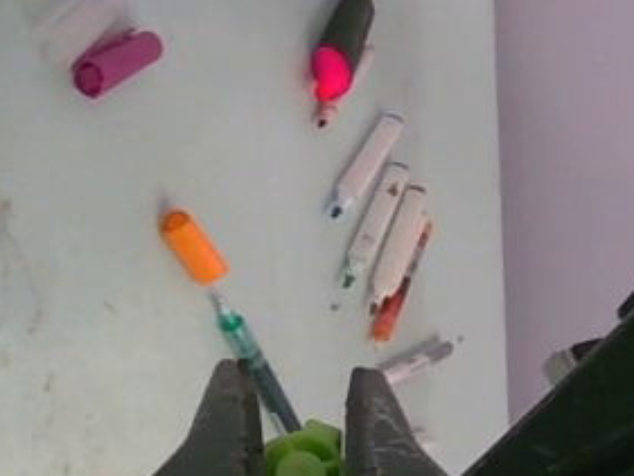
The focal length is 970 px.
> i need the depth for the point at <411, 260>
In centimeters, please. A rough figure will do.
58
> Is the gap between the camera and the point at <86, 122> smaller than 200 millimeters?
no
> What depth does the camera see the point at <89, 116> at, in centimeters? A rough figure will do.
31
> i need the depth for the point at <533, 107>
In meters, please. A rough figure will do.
0.87
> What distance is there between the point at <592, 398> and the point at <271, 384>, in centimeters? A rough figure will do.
22
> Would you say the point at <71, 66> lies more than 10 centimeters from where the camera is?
yes
